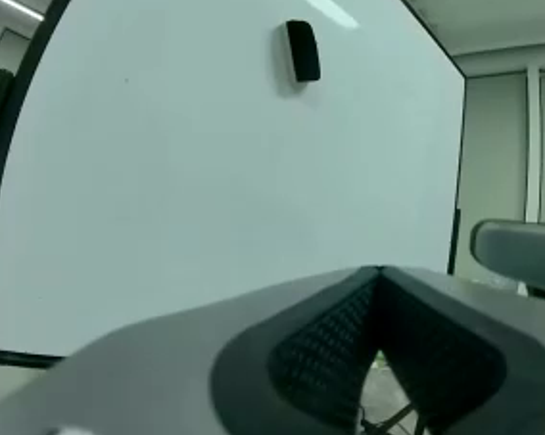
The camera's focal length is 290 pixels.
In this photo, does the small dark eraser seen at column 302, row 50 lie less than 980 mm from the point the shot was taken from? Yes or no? yes
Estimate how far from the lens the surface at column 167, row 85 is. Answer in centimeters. roughly 35.8 cm
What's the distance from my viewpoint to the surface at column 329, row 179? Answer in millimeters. roughly 536 mm
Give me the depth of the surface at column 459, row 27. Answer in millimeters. roughly 1712 mm
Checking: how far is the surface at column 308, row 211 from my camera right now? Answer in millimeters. roughly 522 mm
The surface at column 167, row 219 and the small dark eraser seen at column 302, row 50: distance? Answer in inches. roughly 12.2 in
